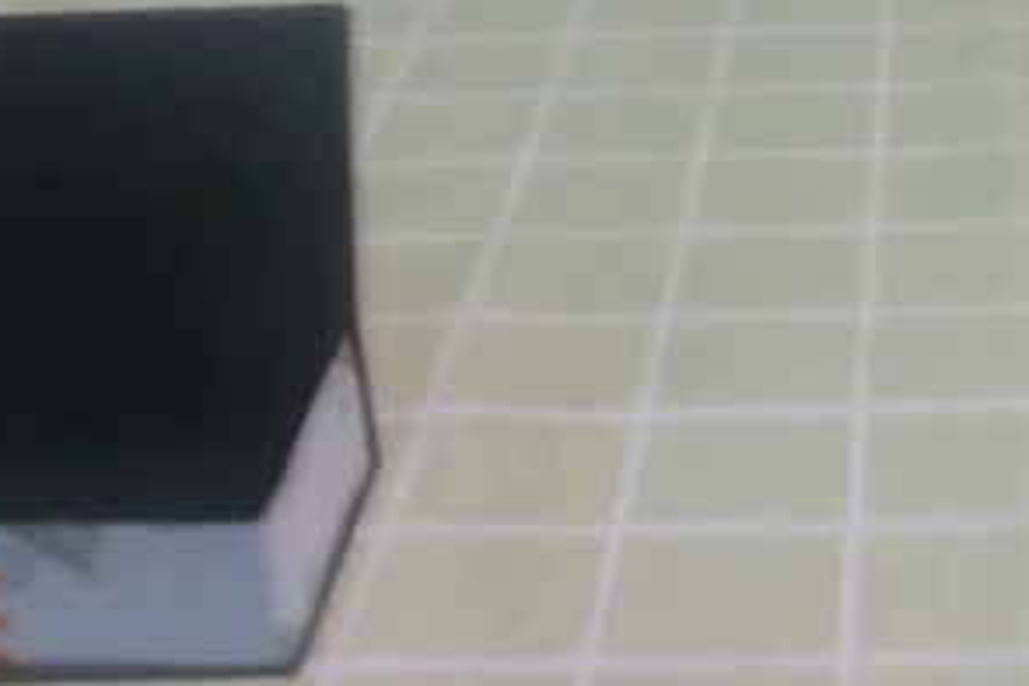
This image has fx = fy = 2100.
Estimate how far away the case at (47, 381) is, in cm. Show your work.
Actual span ≈ 13.1 cm
Edge pixels: (38, 15), (55, 676)
Apparent span = sqrt((55 - 38)^2 + (676 - 15)^2) = 661 px
Depth = focal length * actual span / apparent span = 2100 * 13.1 / 661 = 41.6 cm
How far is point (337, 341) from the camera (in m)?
0.43
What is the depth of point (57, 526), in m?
0.38
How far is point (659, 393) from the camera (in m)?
0.46
